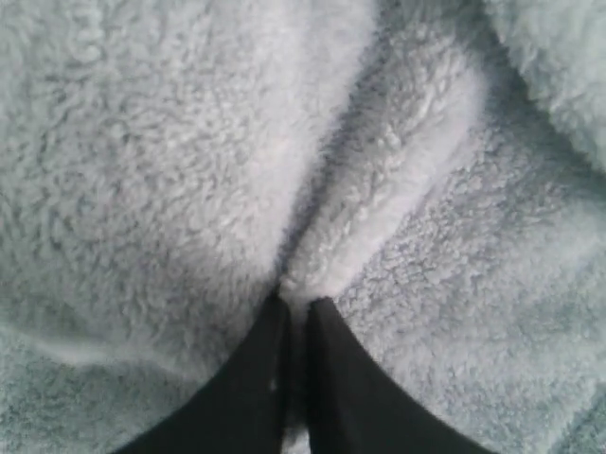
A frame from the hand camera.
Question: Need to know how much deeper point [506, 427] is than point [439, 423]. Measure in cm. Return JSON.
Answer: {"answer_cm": 6.4}

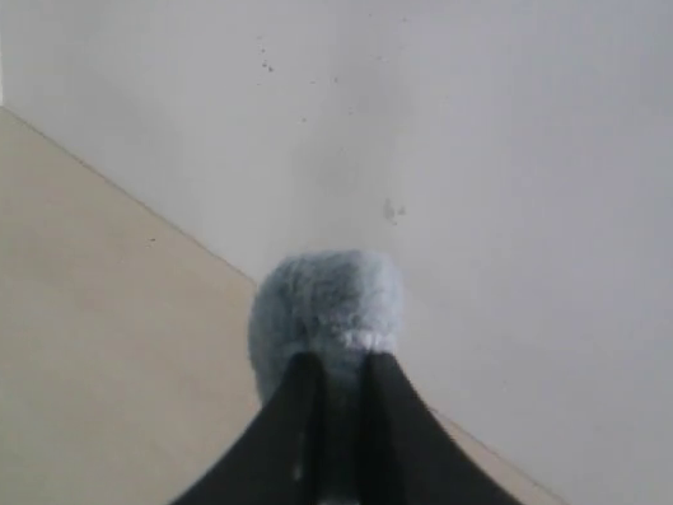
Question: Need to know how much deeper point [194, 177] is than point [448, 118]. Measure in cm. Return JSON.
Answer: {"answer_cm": 27.3}

